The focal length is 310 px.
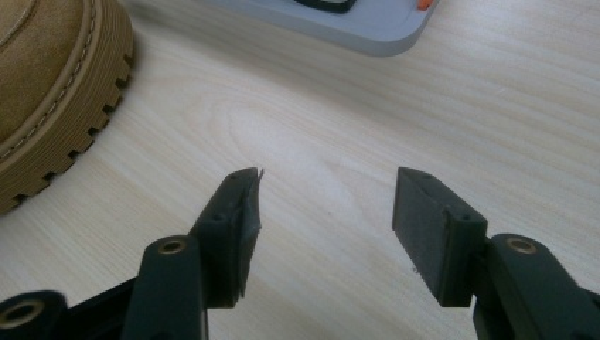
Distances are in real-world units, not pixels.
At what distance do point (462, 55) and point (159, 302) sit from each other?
197mm

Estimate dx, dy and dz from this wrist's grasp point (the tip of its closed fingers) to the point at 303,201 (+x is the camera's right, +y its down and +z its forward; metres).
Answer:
(-0.007, 0.010, 0.051)

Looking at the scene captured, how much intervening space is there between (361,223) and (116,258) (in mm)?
134

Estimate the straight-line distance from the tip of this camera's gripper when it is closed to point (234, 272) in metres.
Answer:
0.05

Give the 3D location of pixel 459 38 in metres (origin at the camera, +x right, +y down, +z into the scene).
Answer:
(0.096, -0.079, 0.184)

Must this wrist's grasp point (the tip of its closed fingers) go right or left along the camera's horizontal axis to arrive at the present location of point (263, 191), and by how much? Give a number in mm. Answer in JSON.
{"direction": "left", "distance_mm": 28}

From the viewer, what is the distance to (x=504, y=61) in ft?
0.57

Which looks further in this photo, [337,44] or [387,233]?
[337,44]

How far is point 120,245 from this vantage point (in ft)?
0.56

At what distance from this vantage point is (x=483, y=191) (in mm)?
150

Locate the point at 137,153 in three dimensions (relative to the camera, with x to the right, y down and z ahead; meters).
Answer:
(-0.100, -0.010, 0.190)

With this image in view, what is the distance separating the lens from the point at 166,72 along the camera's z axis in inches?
8.31

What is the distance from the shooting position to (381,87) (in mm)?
181

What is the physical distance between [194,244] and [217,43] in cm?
18.4

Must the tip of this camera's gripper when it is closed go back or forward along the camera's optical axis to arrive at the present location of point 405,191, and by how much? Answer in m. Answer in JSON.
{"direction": "back", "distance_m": 0.018}

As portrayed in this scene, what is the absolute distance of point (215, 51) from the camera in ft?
0.69

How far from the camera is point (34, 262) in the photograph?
0.17 meters

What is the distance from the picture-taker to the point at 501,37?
0.18 meters

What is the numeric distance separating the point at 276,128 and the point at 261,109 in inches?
0.66

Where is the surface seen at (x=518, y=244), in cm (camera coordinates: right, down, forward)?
(4.8, 1.6, 6.7)

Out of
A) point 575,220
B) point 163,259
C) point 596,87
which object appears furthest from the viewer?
point 596,87

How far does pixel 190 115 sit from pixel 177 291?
0.16 m

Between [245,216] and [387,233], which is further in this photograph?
[387,233]

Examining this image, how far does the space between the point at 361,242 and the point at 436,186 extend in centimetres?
7.2

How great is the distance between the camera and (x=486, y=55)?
177 mm

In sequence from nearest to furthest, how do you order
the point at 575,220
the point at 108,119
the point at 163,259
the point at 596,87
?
1. the point at 163,259
2. the point at 575,220
3. the point at 596,87
4. the point at 108,119

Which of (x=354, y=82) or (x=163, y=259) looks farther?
(x=354, y=82)
